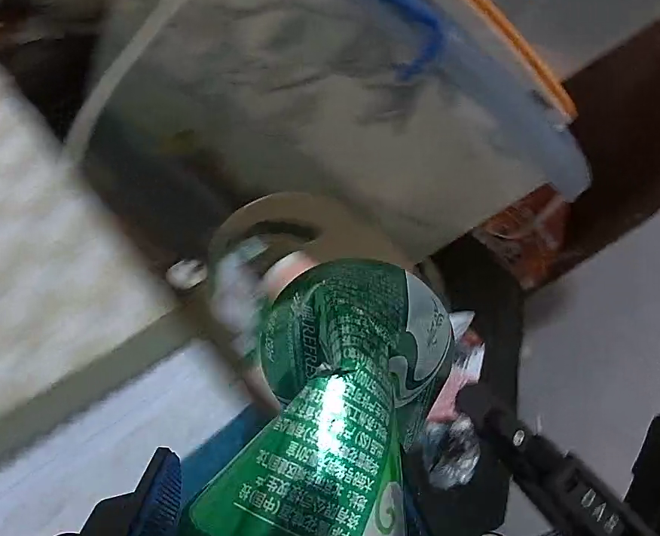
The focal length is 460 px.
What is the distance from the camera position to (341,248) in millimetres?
410

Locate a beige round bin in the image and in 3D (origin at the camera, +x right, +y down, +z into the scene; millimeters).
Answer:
[285,211], at (-35, -46, 374)

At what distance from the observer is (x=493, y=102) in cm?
29.8

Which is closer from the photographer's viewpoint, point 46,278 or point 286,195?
point 46,278

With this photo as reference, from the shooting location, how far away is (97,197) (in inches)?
9.88

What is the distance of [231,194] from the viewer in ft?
1.435

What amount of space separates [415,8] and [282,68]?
12.3 centimetres

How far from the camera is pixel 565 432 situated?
0.813 metres

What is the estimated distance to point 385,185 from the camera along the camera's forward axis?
1.257ft

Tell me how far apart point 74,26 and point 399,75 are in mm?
351

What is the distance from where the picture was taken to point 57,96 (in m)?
0.423

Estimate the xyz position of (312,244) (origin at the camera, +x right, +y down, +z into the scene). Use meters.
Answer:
(-0.015, -0.021, 0.411)

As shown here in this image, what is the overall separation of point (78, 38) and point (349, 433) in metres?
0.511

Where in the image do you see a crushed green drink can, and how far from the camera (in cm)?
(338,415), 9.7 cm

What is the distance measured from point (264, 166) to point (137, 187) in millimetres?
171

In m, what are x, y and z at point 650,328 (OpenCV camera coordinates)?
(0.673, 0.090, 0.792)

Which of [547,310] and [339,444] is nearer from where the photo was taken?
[339,444]

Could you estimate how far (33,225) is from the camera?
208mm

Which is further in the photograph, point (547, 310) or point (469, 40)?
point (547, 310)
